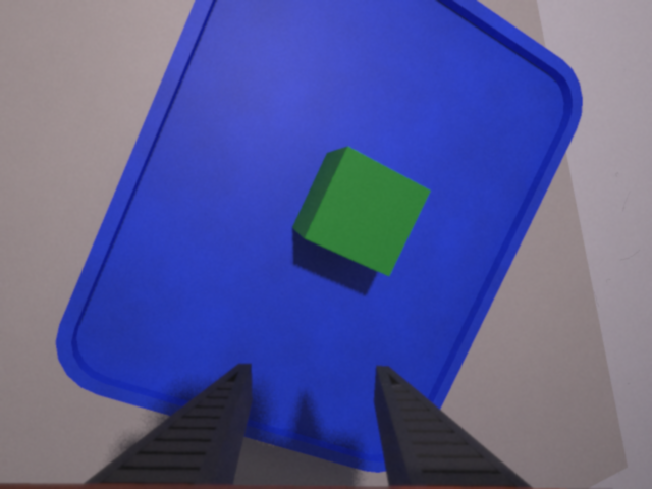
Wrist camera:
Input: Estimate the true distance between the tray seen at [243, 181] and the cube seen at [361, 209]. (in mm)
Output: Approx. 72mm
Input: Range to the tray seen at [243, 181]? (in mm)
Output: Approx. 219mm
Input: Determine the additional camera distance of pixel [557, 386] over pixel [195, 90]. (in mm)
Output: Approx. 83mm
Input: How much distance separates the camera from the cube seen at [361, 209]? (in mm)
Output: Approx. 186mm
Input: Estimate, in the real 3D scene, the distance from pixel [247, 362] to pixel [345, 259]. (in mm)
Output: Approx. 84mm
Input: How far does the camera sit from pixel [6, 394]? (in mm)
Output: Approx. 213mm
